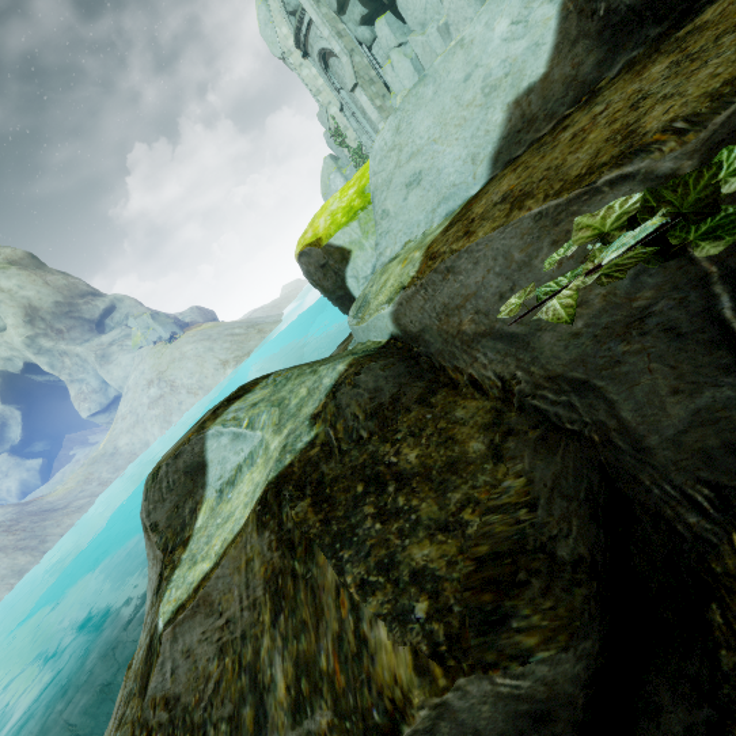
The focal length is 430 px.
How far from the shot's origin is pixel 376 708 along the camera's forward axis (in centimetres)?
127

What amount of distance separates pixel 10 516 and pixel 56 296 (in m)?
30.3

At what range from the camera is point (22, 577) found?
26974mm

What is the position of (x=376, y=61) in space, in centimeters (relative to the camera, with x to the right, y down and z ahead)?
(66, -2061, 3071)

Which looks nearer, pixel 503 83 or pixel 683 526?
pixel 683 526

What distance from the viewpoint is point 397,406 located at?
2.34m

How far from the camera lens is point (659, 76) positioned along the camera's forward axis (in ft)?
5.90

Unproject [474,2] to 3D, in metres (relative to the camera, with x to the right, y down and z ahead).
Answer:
(5.12, -17.36, 21.66)

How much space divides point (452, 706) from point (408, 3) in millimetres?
33266

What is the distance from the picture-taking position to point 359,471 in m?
2.10

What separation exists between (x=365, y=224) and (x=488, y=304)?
363cm

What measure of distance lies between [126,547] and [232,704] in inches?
1205

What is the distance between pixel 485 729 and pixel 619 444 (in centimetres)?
112

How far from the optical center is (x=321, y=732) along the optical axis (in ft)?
4.55

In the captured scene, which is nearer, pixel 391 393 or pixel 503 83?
pixel 391 393

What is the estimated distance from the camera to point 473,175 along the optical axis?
10.1ft

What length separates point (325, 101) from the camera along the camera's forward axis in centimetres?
3658

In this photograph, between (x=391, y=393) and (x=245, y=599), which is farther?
(x=391, y=393)

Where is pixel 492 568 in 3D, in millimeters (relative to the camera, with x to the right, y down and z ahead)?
(412, 664, 1386)

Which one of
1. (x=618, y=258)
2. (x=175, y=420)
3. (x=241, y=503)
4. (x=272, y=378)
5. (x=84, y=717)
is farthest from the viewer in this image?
(x=175, y=420)

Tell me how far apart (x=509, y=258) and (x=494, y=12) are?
5.81ft

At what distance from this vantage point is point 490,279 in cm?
208

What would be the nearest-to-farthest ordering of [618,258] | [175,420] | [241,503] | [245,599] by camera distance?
[618,258] < [245,599] < [241,503] < [175,420]
